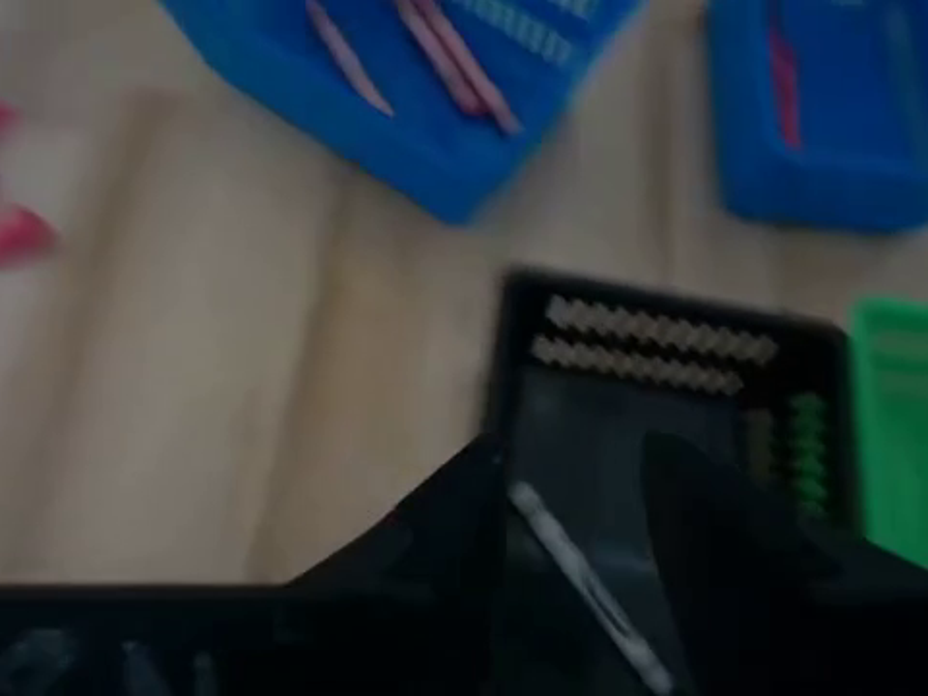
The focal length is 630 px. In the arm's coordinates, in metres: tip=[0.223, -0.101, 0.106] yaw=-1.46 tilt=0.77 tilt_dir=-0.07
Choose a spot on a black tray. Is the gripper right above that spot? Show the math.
Black tray: at (627, 360)
Going straight down, the gripper lands at: (501, 541)
Offset right in the picture ≈ 0.041 m
Offset up in the picture ≈ 0.060 m
Picture right, in the arm's axes = (cos(yaw), sin(yaw)) = (cos(-1.46), sin(-1.46)) = (0.111, -0.994)
Picture up, in the arm's axes = (-sin(yaw), cos(yaw)) = (0.994, 0.111)
Move = offset right × picture right + offset up × picture up = 0.041 × (0.111, -0.994) + 0.060 × (0.994, 0.111) = (0.064, -0.034) m
Target = tip + move = (0.223, -0.101) + (0.064, -0.034) = (0.287, -0.135) m
Length of the move = √(0.064² + (-0.034)²) = 0.072 m
Lined up (within 0.02 m)? 0.072 ≥ 0.02, so no
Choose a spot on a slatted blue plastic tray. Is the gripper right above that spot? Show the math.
Slatted blue plastic tray: at (434, 151)
Going straight down, the gripper lands at: (501, 541)
Offset right in the picture ≈ -0.030 m
Offset up in the picture ≈ 0.108 m
Picture right, in the arm's axes = (cos(yaw), sin(yaw)) = (cos(-1.46), sin(-1.46)) = (0.111, -0.994)
Picture up, in the arm's axes = (-sin(yaw), cos(yaw)) = (0.994, 0.111)
Move = offset right × picture right + offset up × picture up = -0.030 × (0.111, -0.994) + 0.108 × (0.994, 0.111) = (0.104, 0.042) m
Target = tip + move = (0.223, -0.101) + (0.104, 0.042) = (0.327, -0.059) m
Length of the move = √(0.104² + 0.042²) = 0.112 m
Lined up (within 0.02 m)? 0.112 ≥ 0.02, so no
